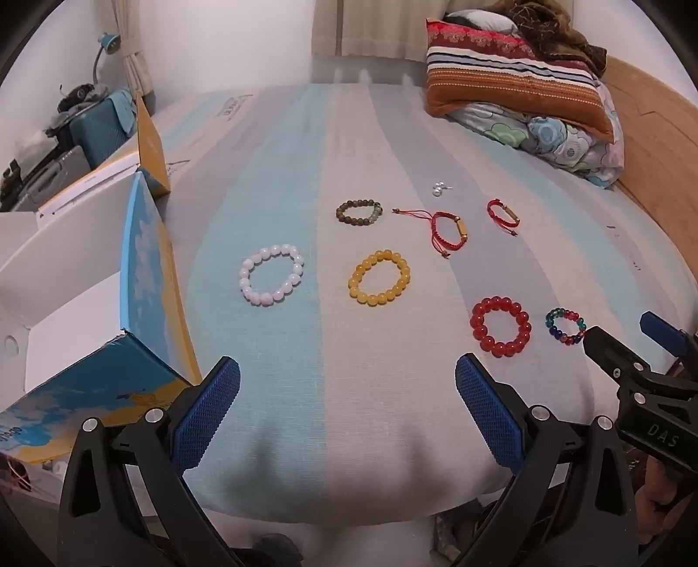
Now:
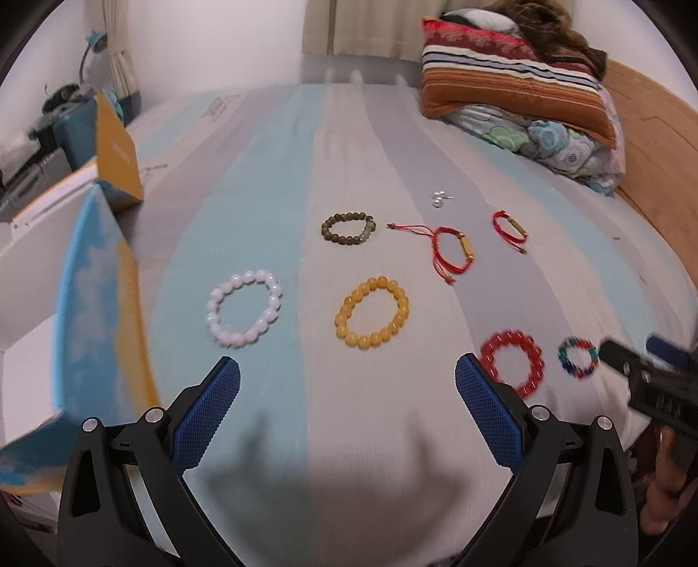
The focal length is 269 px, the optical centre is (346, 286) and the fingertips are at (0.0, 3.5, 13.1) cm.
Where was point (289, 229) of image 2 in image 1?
[307, 213]
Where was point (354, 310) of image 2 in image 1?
[364, 276]
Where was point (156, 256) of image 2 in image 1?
[188, 236]
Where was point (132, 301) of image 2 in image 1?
[170, 271]
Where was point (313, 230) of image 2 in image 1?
[329, 213]
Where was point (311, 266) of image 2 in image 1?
[327, 242]
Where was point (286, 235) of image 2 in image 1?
[305, 218]
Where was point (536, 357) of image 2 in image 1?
[523, 321]
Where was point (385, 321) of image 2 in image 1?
[390, 285]
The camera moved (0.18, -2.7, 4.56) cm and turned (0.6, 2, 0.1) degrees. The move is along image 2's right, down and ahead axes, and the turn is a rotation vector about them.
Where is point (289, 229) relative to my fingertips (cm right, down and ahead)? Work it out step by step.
Match in image 1: (307, 213)
Lens distortion: too large to triangulate
Depth ≈ 28.8 cm
Right of the camera ≈ -6.3 cm
Down from the camera ≈ -6.3 cm
From the fingertips = (right, down, depth) - fingertips = (-6.3, -6.3, 28.8) - (0.0, 3.5, 13.1) = (-6.3, -9.8, 15.7) cm
Between the fingers? no
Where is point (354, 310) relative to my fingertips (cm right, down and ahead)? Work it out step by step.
Match in image 1: (364, 276)
Lens distortion: small
Without the rotation = (364, 276) rotated by (-0.6, -2, -0.1) degrees = (355, 279)
Shift in y = 279 - 310 = -31 px
Pixels from centre = 279 - 286 = -7 px
Depth = (focal length · move down - pixels from centre · move ahead) / shift = (269 · (-2.7) - (-7) · 4.56) / (-31) = (-726.3 - (-31.92)) / (-31) = -694.38 / (-31) = 22.4 cm
Right of the camera = (x - centre x) · depth / focal length = (354 - 346) · 22.4 / 269 = 0.7 cm
Down from the camera = (y - centre y) · depth / focal length = (310 - 286) · 22.4 / 269 = 2.0 cm
From the fingertips = (right, down, depth) - fingertips = (0.7, 2.0, 22.4) - (0.0, 3.5, 13.1) = (0.7, -1.5, 9.3) cm
Between the fingers? no
